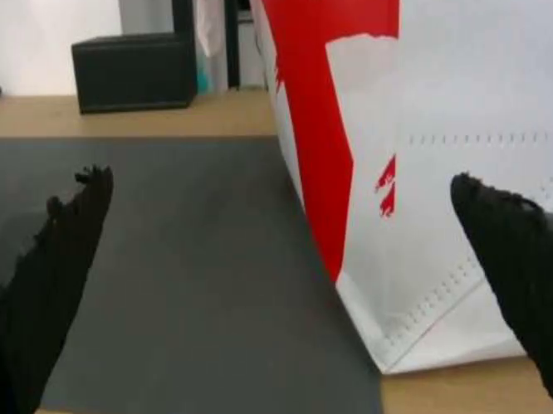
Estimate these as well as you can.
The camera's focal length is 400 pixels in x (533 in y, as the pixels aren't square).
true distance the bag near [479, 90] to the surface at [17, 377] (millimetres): 192
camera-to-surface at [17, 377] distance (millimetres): 75
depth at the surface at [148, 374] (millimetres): 242
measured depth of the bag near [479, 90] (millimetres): 188
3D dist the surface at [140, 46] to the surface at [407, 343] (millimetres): 607
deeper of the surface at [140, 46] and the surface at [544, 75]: surface at [140, 46]
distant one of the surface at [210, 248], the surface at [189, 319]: surface at [210, 248]
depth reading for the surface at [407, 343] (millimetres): 226
